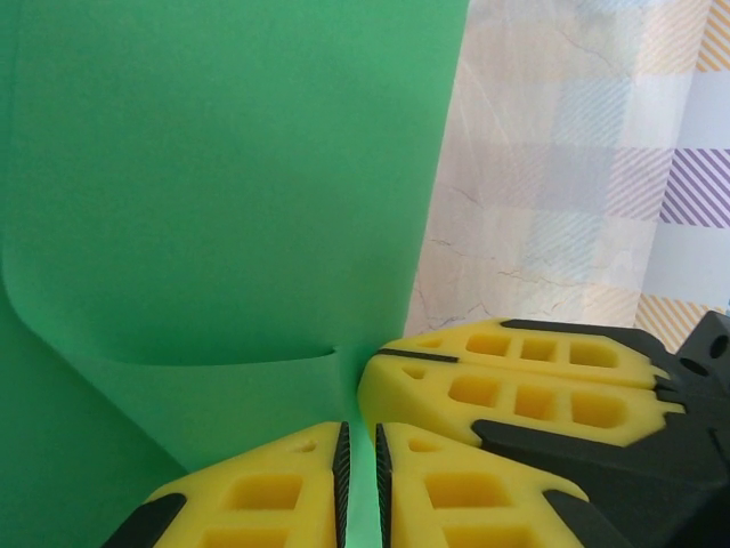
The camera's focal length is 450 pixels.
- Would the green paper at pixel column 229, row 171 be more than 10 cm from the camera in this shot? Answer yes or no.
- no
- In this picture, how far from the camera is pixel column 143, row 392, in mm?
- Depth: 72 mm.
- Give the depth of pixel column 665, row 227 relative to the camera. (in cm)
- 51.1 cm from the camera.
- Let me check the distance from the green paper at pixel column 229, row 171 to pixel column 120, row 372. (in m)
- They're about 0.037 m apart.
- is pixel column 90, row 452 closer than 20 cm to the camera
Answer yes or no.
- yes
